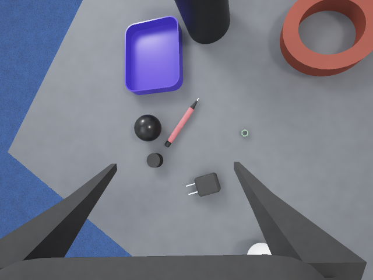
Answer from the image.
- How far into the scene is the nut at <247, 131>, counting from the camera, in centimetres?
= 29.9
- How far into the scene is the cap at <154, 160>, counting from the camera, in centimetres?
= 32.5
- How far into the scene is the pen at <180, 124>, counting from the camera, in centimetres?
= 32.4
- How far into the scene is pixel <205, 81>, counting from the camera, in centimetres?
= 32.7
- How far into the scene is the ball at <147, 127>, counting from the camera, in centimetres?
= 30.3
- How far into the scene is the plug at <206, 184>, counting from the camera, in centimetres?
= 29.6
